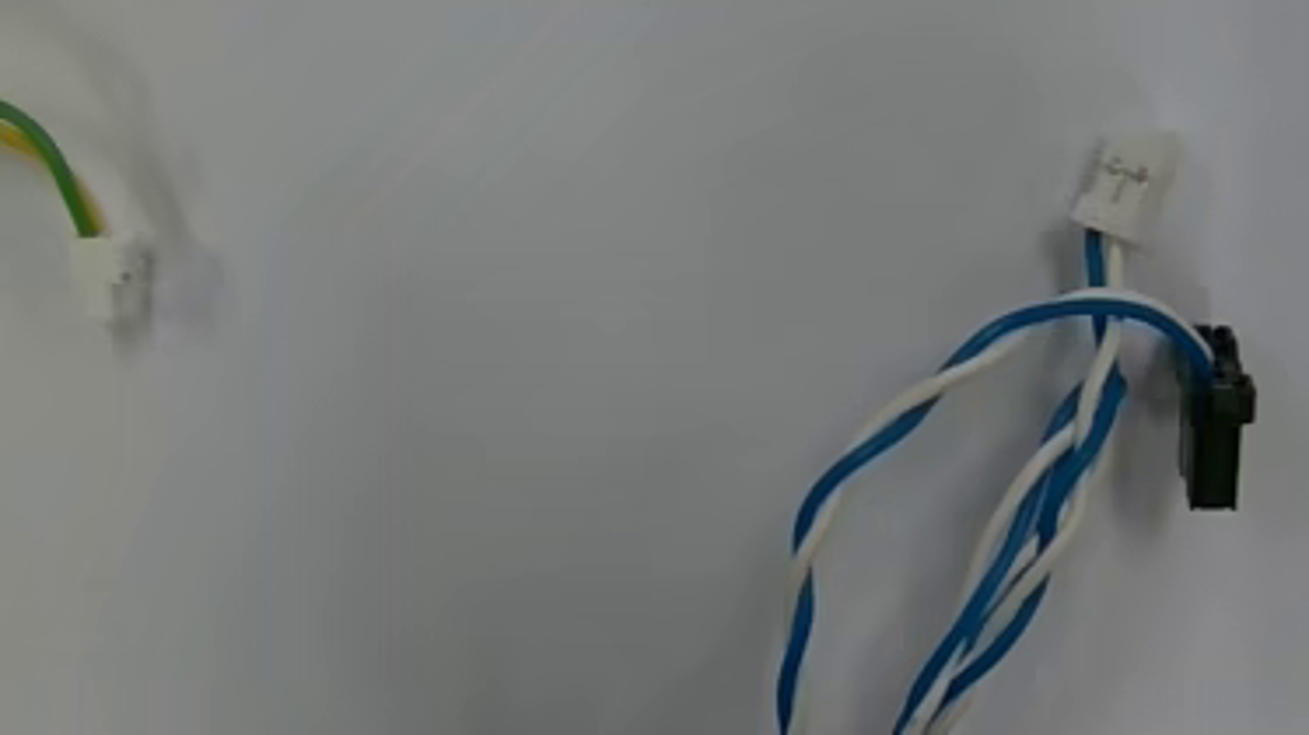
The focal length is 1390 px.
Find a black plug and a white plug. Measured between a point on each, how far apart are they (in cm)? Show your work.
Black plug: at (1209, 421), depth ≈ 10.0 cm
White plug: at (113, 281), depth ≈ 9.5 cm
Gap in the image plane ≈ 7.8 cm
Depth gap = 10.0 - 9.5 = 0.5 cm
Straight-line distance = √(gap in the image plane² + depth gap²) = √(7.8² + 0.5²) = 7.8 cm
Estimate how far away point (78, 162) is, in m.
0.10
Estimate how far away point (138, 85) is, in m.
0.09
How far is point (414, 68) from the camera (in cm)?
9.4
